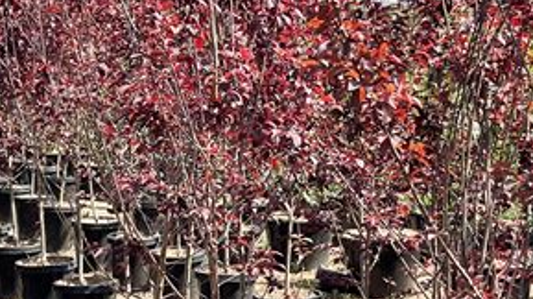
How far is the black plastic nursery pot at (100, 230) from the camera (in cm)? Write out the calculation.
Opposite edges: (80, 226), (119, 226)
Physical size ≈ 36.9 cm
Size in pixels = 119 − 80 = 39 px
Focal length ≈ 1050 px
Distance from the camera = focal length × physical size / size in pixels = 1050 × 36.9 / 39 = 993.5 cm
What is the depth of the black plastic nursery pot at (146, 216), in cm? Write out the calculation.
Opposite edges: (146, 198), (146, 235)
Physical size ≈ 37.3 cm
Size in pixels = 235 − 198 = 37 px
Distance from the camera = focal length × physical size / size in pixels = 1050 × 37.3 / 37 = 1058.5 cm
